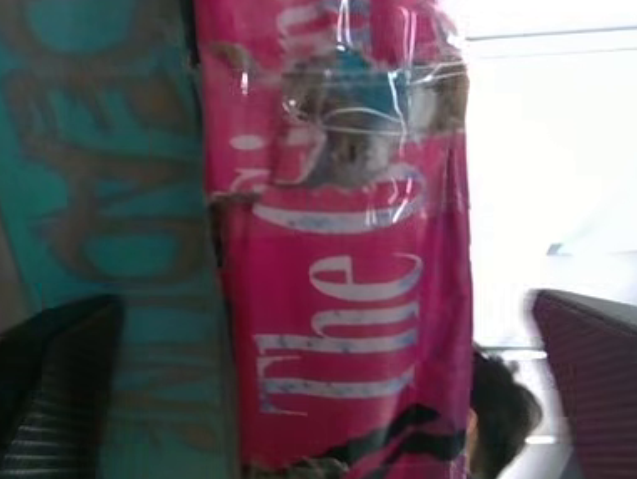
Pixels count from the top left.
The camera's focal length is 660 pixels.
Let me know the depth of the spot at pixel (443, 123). 7.7 cm
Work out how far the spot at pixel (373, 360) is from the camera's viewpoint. 8.1 cm
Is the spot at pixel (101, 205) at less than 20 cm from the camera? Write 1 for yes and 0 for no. 1
